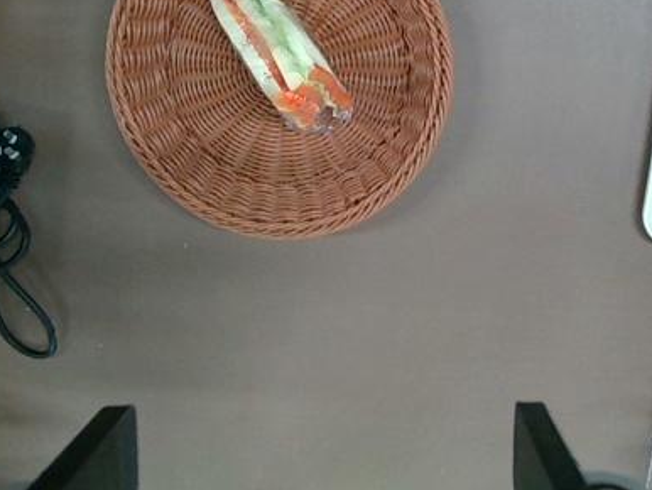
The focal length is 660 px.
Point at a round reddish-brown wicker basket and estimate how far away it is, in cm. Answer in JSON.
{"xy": [198, 122], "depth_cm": 59.0}
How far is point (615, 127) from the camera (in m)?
0.628
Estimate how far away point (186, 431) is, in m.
0.662
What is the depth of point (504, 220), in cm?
63.9
